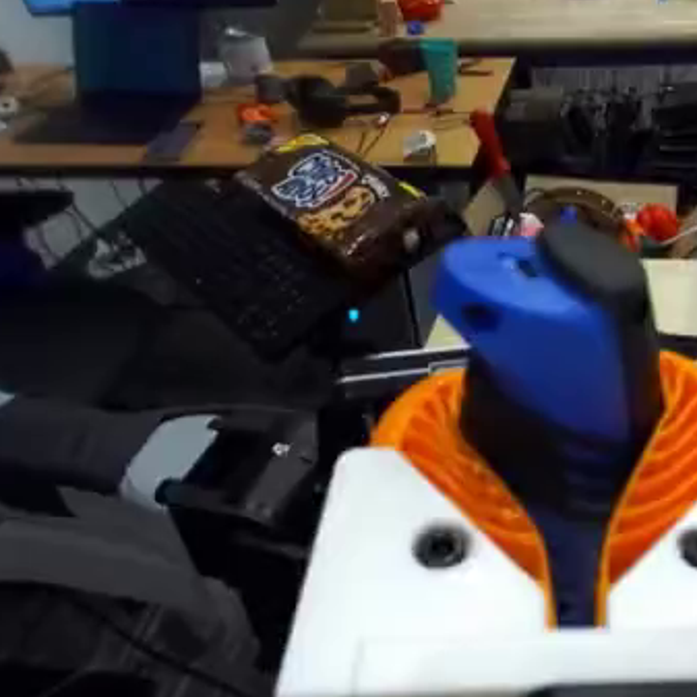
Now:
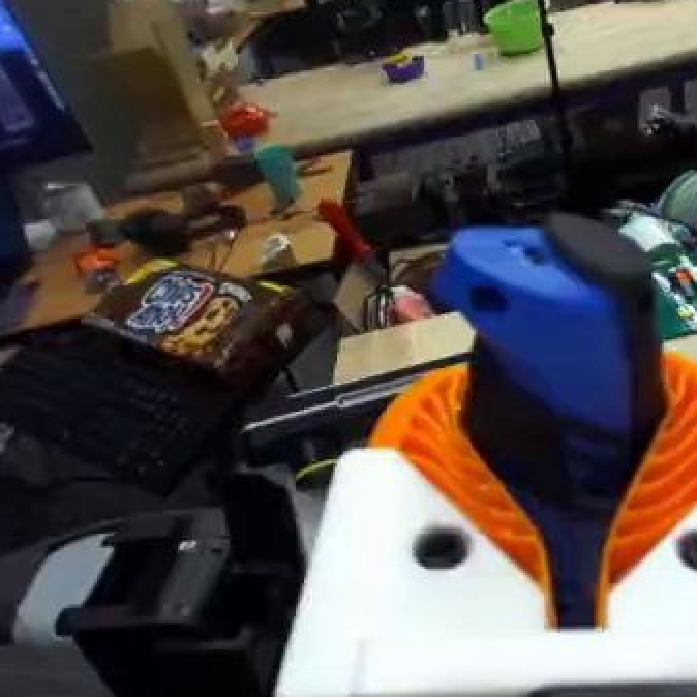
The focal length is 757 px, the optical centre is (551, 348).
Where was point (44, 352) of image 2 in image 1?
[193, 194]
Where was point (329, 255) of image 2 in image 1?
[470, 163]
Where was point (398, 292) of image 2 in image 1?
[526, 219]
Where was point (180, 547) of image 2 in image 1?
[275, 448]
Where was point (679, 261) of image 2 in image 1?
out of view
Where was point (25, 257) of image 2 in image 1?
[196, 95]
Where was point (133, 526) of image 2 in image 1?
[238, 415]
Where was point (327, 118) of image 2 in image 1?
[499, 19]
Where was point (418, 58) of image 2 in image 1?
out of view
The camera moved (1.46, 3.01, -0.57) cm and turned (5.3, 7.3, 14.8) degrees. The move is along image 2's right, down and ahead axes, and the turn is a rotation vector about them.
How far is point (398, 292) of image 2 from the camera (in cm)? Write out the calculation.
In image 1: (526, 219)
Lens distortion: small
Without the rotation = (526, 219) rotated by (-5.3, -7.3, -14.8) degrees = (407, 311)
Shift in y = 311 - 292 = 19 px
Pixels from centre = 311 - 348 = -37 px
Depth = (focal length × move down - pixels from centre × move ahead) / shift = (757 × 3.01 - (-37) × (-0.57)) / 19 = (2278.57 - 21.09) / 19 = 2257.48 / 19 = 118.8 cm
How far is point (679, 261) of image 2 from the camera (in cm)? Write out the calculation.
In image 1: out of view, so can't triangulate
Depth ≈ 93.8 cm
